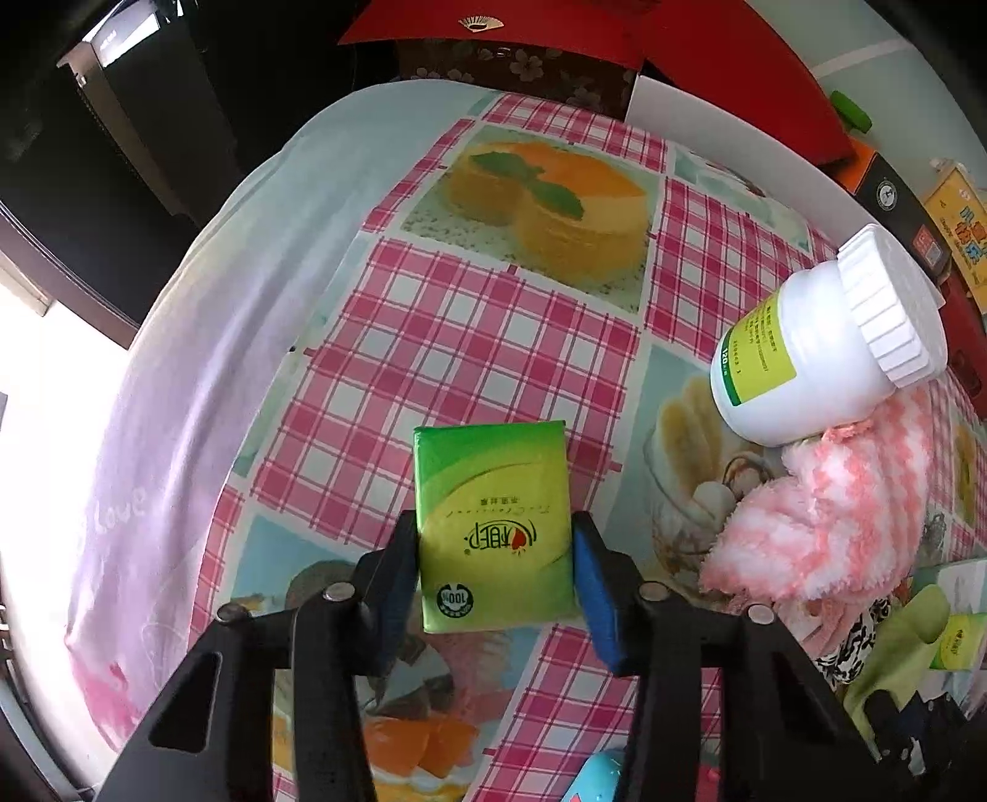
Operator: If every pixel's y is replaced by the image height minus y, which side of the green tissue pack does the white-capped plastic bottle at pixel column 786, row 371 land on, right or left?
Robot: Right
Operator: Would a block dropped immediately to the image-right of the green tissue pack crowd the space between the green tissue pack and the white-capped plastic bottle at pixel column 786, row 371?
Robot: Yes
